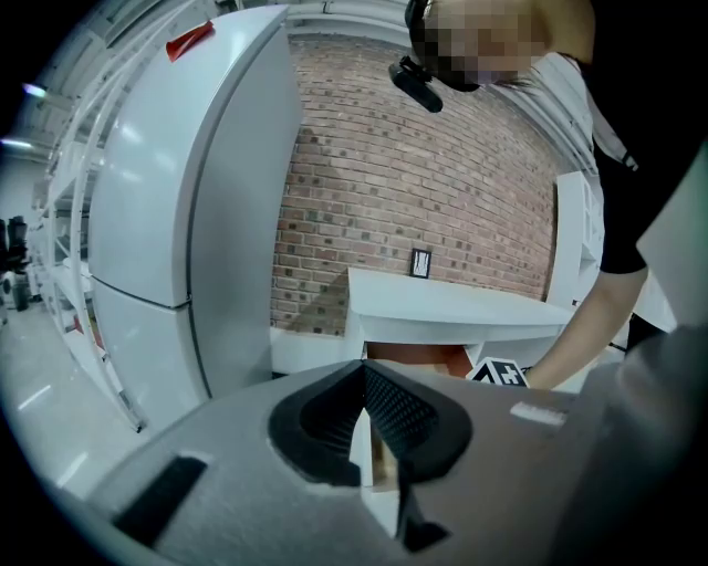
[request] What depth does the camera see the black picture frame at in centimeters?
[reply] 85.7 centimeters
